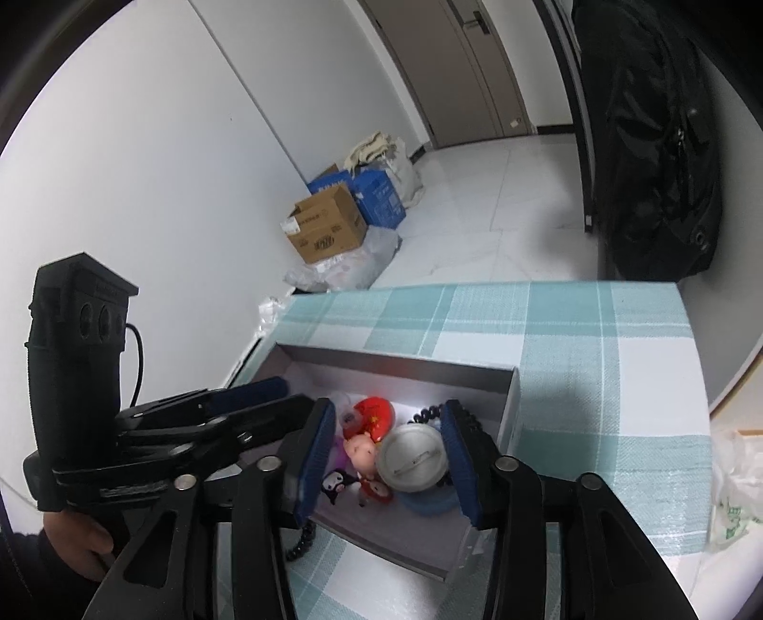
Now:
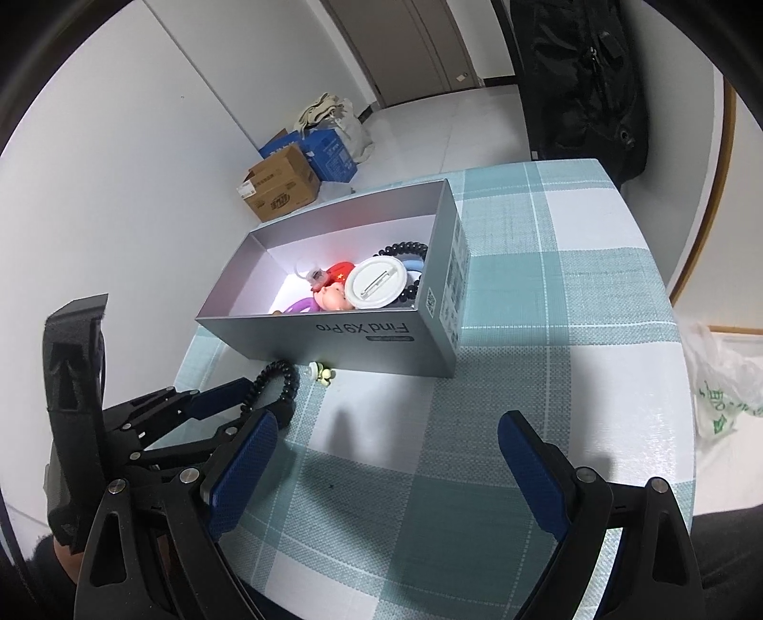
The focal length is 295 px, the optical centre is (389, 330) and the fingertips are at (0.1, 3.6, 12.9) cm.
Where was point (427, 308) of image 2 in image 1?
[462, 565]
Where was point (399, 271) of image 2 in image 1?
[441, 454]
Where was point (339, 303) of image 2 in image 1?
[370, 468]
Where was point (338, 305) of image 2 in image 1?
[368, 470]
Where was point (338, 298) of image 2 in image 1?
[369, 463]
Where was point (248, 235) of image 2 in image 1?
[275, 345]
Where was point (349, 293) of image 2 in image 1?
[381, 464]
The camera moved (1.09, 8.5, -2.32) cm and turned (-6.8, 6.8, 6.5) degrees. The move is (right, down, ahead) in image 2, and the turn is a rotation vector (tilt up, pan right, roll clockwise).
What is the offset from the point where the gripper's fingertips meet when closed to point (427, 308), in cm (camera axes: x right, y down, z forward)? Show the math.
Match in image 1: (462, 565)
Lens distortion: too large to triangulate
Estimated depth ≈ 11.9 cm
Right of the camera = (x - centre x) · depth / focal length = (427 - 389) · 11.9 / 295 = 1.5 cm
Down from the camera = (y - centre y) · depth / focal length = (308 - 330) · 11.9 / 295 = -0.9 cm
From the fingertips = (right, down, depth) - fingertips = (1.5, -0.9, 11.9) - (0.1, 3.6, 12.9) = (1.4, -4.5, -1.0) cm
Between the fingers? no
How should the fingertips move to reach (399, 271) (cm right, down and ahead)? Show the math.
Match in image 1: (441, 454)
Lens distortion: small
Without the rotation = (441, 454) rotated by (6.8, -6.8, -6.5) degrees = (415, 409)
Shift in y = 409 - 271 = 138 px
Pixels from centre = 409 - 330 = 79 px
Depth = (focal length · move down - pixels from centre · move ahead) / shift = (295 · 8.5 - 79 · (-2.32)) / 138 = (2507.5 - (-183.28)) / 138 = 2690.78 / 138 = 19.5 cm
Right of the camera = (x - centre x) · depth / focal length = (399 - 389) · 19.5 / 295 = 0.7 cm
Down from the camera = (y - centre y) · depth / focal length = (271 - 330) · 19.5 / 295 = -3.9 cm
From the fingertips = (right, down, depth) - fingertips = (0.7, -3.9, 19.5) - (0.1, 3.6, 12.9) = (0.6, -7.5, 6.6) cm
Between the fingers? no
